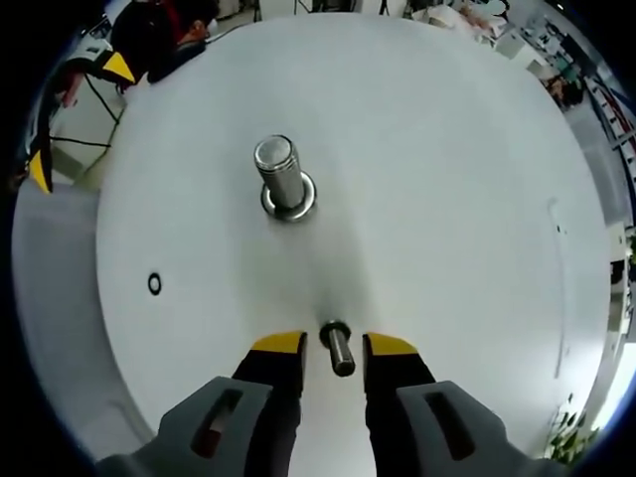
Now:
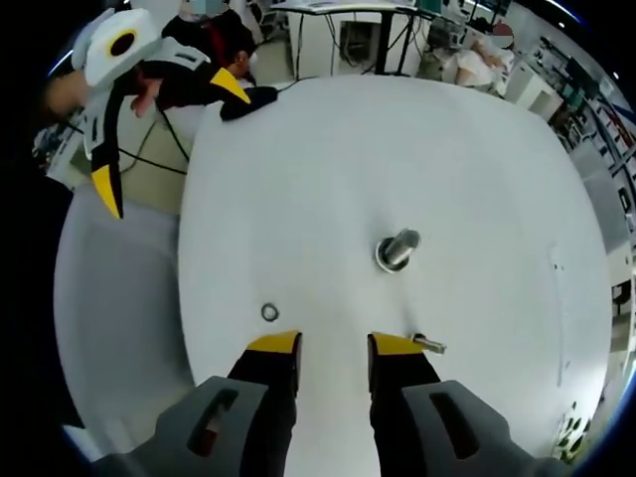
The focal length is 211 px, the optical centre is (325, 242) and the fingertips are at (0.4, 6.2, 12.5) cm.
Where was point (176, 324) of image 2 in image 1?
[97, 305]
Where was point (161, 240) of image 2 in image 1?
[86, 218]
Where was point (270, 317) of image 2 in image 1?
[155, 289]
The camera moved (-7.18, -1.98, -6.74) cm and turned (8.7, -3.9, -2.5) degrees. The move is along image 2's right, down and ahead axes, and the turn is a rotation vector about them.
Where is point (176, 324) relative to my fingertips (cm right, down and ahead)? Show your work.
Same point in image 1: (97, 305)
Lens distortion: too large to triangulate
Depth by eye: about 19.8 cm
Right of the camera: about -18.4 cm
Down from the camera: about 10.1 cm
Offset = (right, down, depth) - fingertips = (-18.4, 10.1, 19.8) - (0.4, 6.2, 12.5) = (-18.8, 3.9, 7.3) cm
Would the fingertips close on that exact spot? no
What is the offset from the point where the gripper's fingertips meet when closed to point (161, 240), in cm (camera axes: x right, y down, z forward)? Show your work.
Same point in image 1: (86, 218)
Lens distortion: too large to triangulate
Depth by eye: about 21.8 cm
Right of the camera: about -21.7 cm
Down from the camera: about -0.2 cm
Offset = (right, down, depth) - fingertips = (-21.7, -0.2, 21.8) - (0.4, 6.2, 12.5) = (-22.1, -6.4, 9.3) cm
Would the fingertips close on that exact spot? no
